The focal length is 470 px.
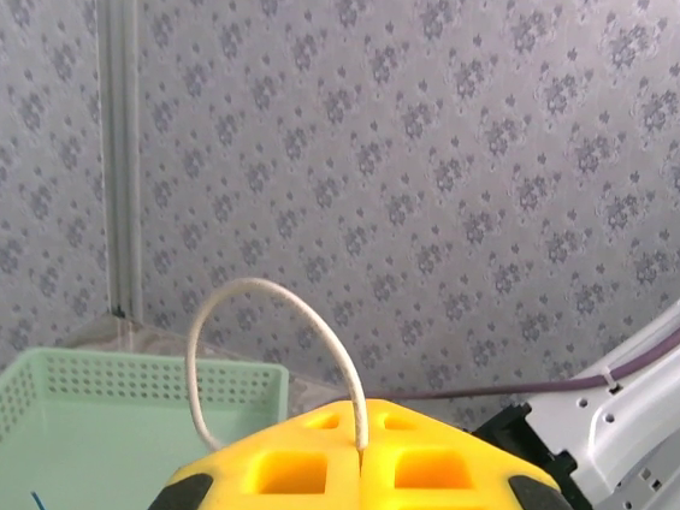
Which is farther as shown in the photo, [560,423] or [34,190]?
[34,190]

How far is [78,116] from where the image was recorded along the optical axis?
71.6 centimetres

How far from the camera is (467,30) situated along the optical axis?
0.594 metres

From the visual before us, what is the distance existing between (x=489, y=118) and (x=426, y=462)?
0.618m

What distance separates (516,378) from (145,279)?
2.219ft

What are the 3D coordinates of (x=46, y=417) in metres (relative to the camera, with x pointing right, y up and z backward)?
(-0.377, -0.209, -0.613)

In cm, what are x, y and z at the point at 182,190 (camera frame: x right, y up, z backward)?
(-26.5, 10.9, -80.0)

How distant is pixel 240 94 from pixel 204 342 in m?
0.442

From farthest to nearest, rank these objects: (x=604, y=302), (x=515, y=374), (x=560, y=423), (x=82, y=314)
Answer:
(x=82, y=314)
(x=515, y=374)
(x=604, y=302)
(x=560, y=423)

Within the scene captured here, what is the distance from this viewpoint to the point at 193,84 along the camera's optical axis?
28.72 inches

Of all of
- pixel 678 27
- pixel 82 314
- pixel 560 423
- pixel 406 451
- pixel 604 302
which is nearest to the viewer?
pixel 406 451

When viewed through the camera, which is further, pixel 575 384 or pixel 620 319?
pixel 620 319

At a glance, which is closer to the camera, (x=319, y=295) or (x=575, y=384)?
(x=575, y=384)

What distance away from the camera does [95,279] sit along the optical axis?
836 mm

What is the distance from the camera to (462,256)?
0.691 meters

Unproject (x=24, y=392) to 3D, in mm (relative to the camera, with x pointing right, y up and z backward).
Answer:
(-396, -173, -598)

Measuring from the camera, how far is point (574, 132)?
1.953 feet

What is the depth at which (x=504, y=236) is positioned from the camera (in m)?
0.664

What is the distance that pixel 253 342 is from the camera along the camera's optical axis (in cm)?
85.9

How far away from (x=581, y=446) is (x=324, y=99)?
54.3 centimetres

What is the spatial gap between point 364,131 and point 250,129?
179 millimetres

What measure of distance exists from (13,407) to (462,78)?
27.40 inches

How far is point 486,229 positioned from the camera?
2.192 ft
